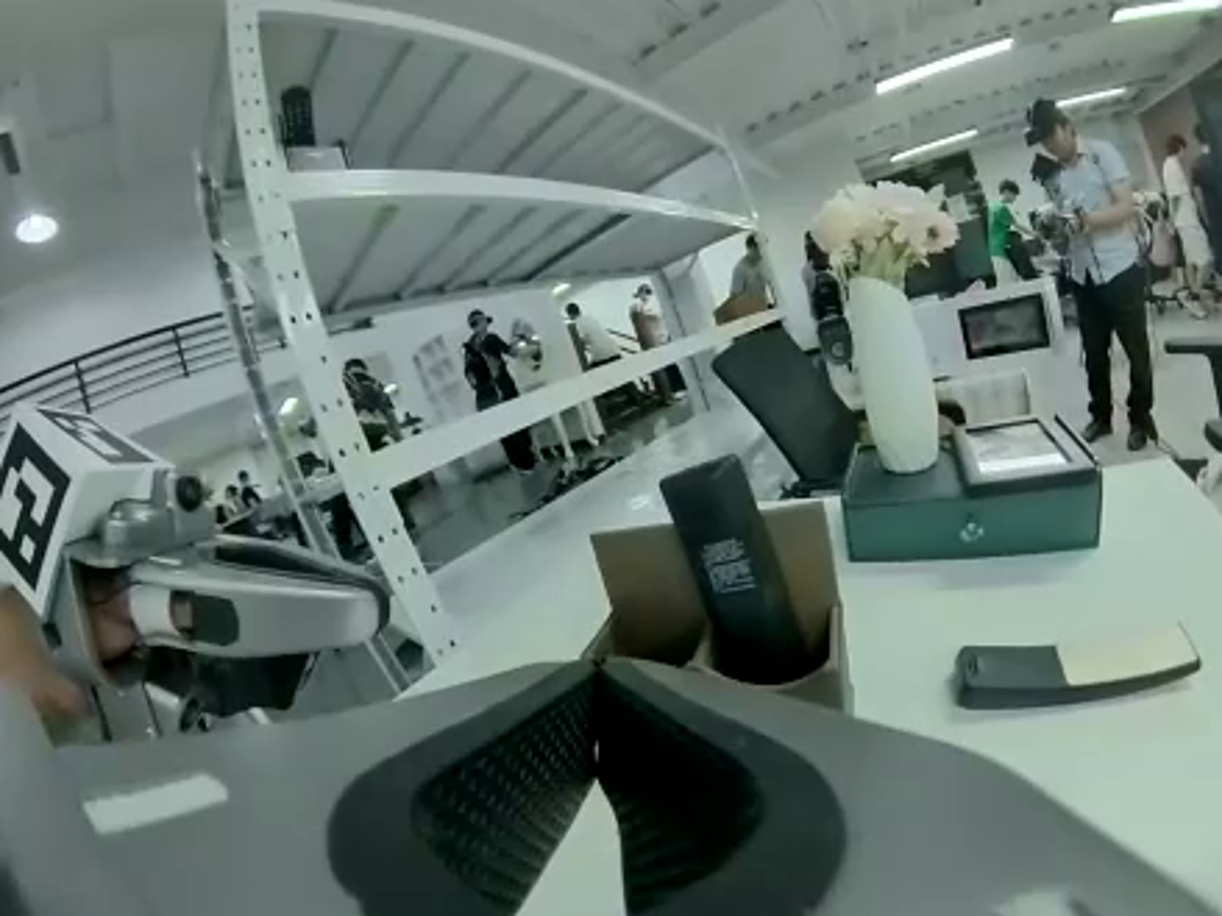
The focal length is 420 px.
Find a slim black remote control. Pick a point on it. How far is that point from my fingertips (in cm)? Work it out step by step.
Where the fingertips would meet: at (576, 651), depth ~ 10.7 cm
Slim black remote control: at (736, 569), depth ~ 22.9 cm
Forward = object depth - fingertip depth = 22.9 - 10.7 = 12.2 cm
Right of the fingertips ~ 8.3 cm
Down from the fingertips ~ 1.3 cm
Total distance = sqrt(forward**2 + right**2 + down**2) = sqrt(12.2**2 + 8.3**2 + 1.3**2) = 14.8 cm
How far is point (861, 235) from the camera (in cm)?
33.2
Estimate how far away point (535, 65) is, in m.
0.853
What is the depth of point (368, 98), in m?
0.763
